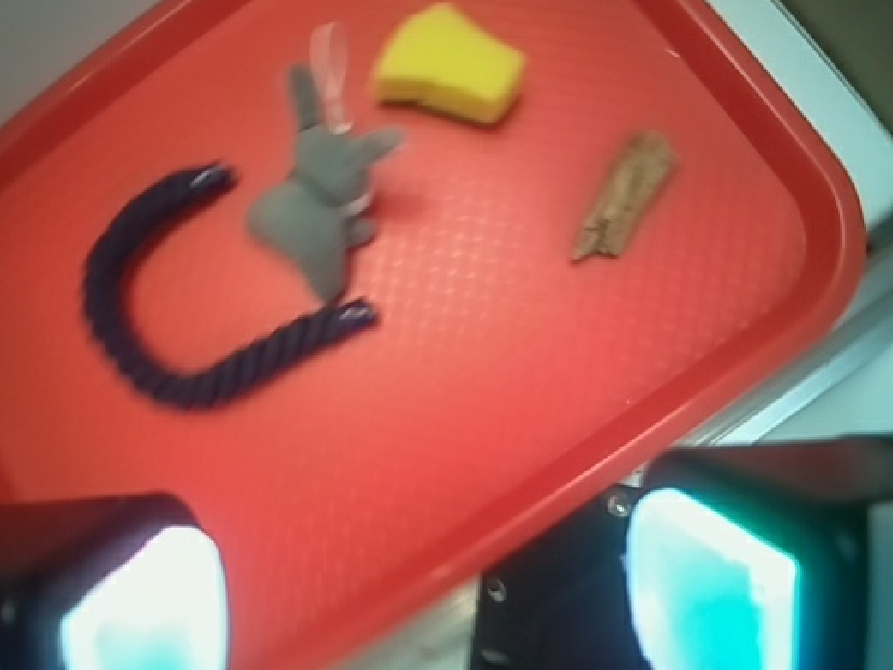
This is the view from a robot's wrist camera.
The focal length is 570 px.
The range from the camera to the grey plush mouse is 229 mm.
The width of the yellow sponge is 41 mm.
Measured end to end, the yellow sponge is approximately 59 mm.
The segment joining the yellow sponge at (443, 62) and the grey plush mouse at (312, 220) has a length of 86 mm.
The distance from the camera to the yellow sponge is 234 mm.
